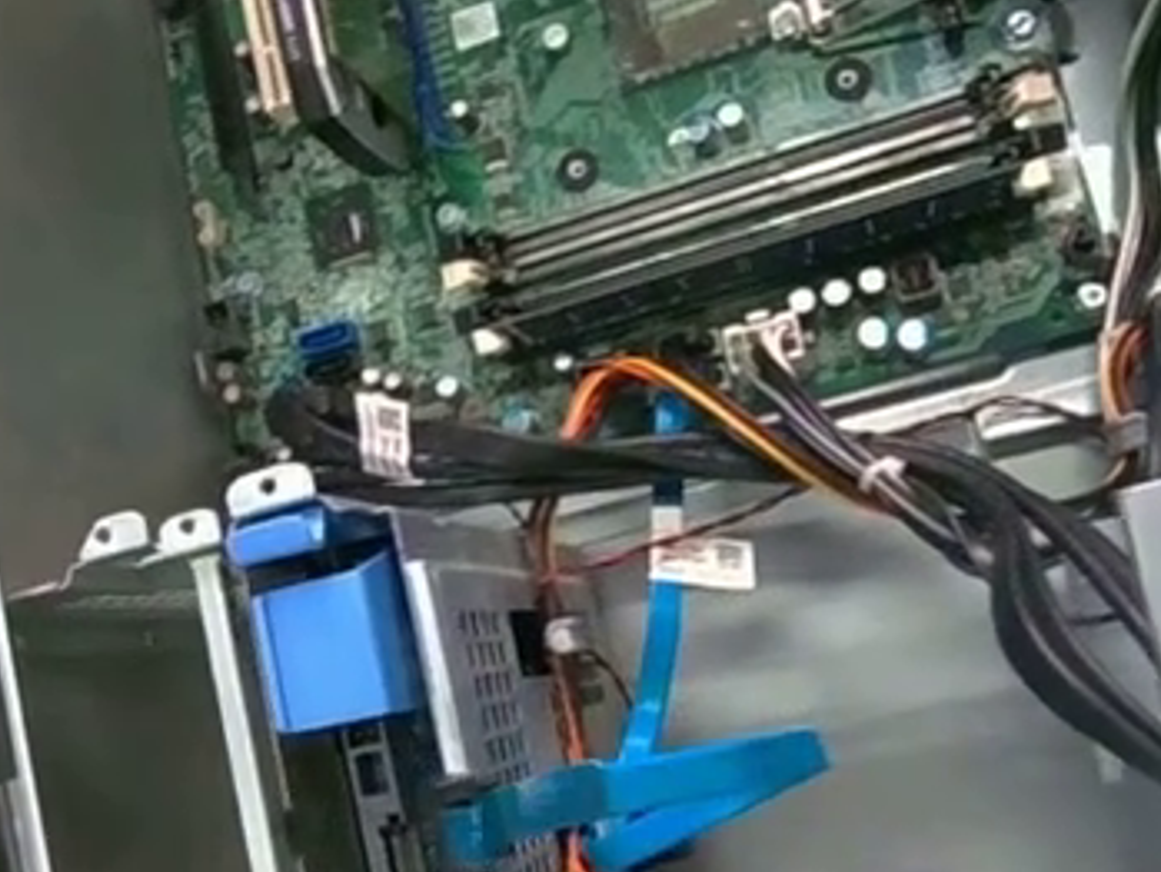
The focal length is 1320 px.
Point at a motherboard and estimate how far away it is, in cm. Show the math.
Location: (567, 71)
Edges: (173, 124), (1056, 30)
Size in the image = √((1056 − 173)² + (124 − 30)²) = 888 px
True size ≈ 25.5 cm
Depth = focal length × true size / size in the image = 1320 × 25.5 / 888 = 37.9 cm
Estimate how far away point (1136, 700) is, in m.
0.226
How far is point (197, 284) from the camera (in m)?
0.402
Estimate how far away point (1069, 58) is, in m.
0.337
